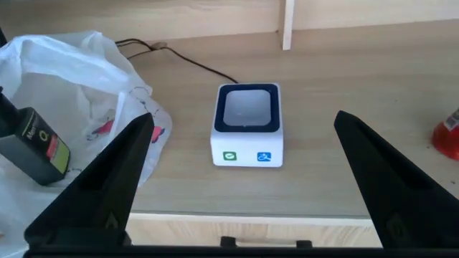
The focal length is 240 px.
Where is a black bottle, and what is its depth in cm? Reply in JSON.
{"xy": [36, 143], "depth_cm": 30.9}
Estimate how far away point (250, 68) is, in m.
0.510
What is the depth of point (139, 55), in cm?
59.5
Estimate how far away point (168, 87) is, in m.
0.492
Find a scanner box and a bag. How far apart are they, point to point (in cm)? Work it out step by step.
Scanner box: pixel (247, 132), depth ~ 29.9 cm
Bag: pixel (79, 64), depth ~ 37.8 cm
Offset across the image ~ 28.9 cm
Depth offset = 37.8 - 29.9 = 7.9 cm
Distance = sqrt(offset across the image**2 + depth offset**2) = sqrt(28.9**2 + 7.9**2) = 30.0 cm
